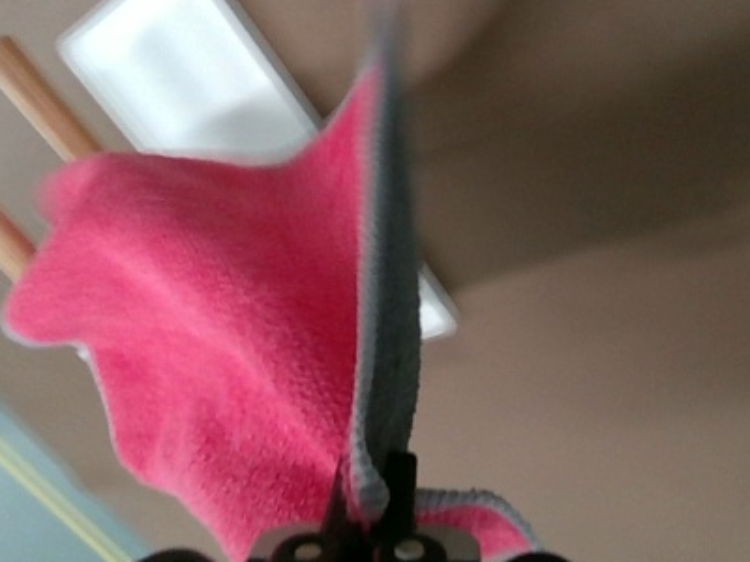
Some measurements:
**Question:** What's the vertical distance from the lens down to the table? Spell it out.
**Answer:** Twenty-nine centimetres

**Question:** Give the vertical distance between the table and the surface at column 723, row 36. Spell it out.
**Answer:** Zero centimetres

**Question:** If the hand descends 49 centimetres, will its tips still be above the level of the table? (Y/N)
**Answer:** N

